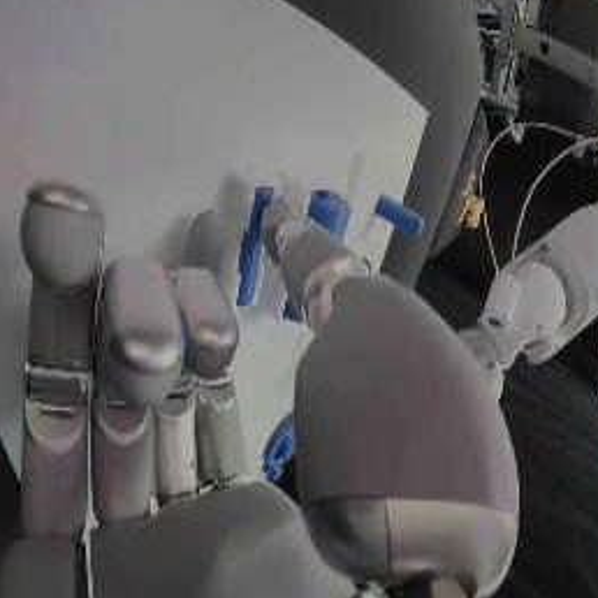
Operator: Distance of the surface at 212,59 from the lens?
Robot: 0.101 meters.
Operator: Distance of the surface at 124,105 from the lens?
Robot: 0.083 meters.
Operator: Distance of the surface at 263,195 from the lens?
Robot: 0.142 meters.
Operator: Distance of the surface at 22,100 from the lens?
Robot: 0.057 meters.
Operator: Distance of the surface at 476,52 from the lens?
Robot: 0.423 meters.
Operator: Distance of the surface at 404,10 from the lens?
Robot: 0.199 meters.
